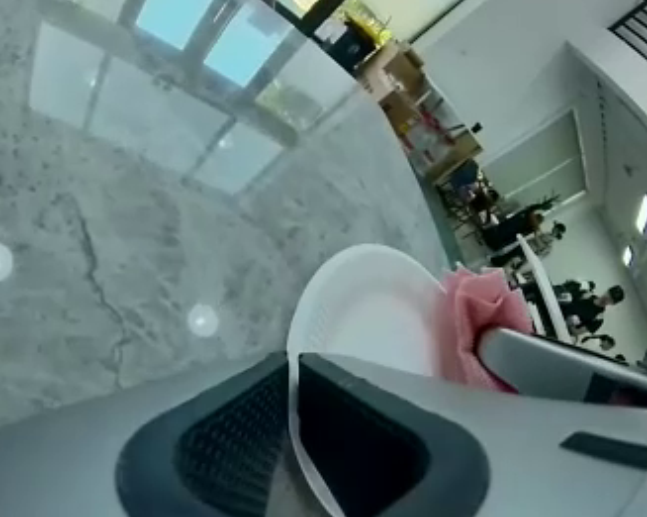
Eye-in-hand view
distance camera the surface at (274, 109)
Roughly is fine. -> Roughly 0.2 meters
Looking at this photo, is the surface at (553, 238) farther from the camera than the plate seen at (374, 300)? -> Yes
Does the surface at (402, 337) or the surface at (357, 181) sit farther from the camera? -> The surface at (357, 181)
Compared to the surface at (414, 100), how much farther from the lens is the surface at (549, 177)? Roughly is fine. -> Roughly 1.8 meters
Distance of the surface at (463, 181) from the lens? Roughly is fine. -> Roughly 4.0 meters
